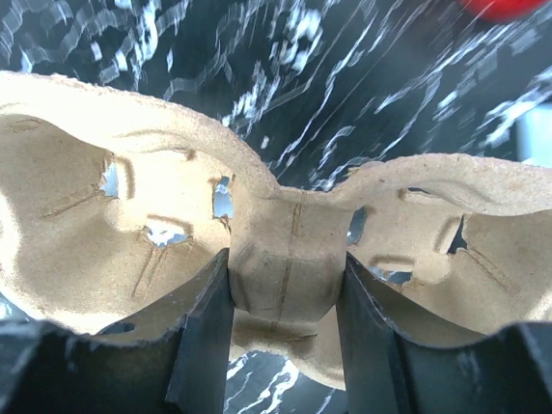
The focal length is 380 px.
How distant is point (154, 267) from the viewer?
0.164 m

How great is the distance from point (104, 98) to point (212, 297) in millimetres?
58

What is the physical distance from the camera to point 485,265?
15.0 centimetres

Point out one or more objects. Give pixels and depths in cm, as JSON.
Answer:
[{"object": "moulded tan pulp two-cup carrier", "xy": [102, 222], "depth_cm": 16.6}]

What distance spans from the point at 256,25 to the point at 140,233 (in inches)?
8.39

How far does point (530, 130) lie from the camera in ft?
1.055

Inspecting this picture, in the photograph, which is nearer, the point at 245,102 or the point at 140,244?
the point at 140,244

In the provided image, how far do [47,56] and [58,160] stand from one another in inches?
8.89

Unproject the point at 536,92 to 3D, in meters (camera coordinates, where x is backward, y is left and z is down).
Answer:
(-0.318, -0.227, -0.100)

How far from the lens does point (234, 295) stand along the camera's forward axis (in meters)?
0.129

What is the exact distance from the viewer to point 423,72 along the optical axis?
31.4 cm

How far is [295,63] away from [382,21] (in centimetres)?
7.9

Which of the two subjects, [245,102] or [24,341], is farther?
[245,102]

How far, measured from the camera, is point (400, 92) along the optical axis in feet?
1.041

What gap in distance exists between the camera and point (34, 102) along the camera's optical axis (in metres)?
0.101

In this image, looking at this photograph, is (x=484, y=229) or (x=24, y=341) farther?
(x=484, y=229)

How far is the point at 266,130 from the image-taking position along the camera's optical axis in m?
0.322

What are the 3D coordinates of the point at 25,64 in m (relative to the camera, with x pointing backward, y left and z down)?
(-0.311, 0.203, -0.116)
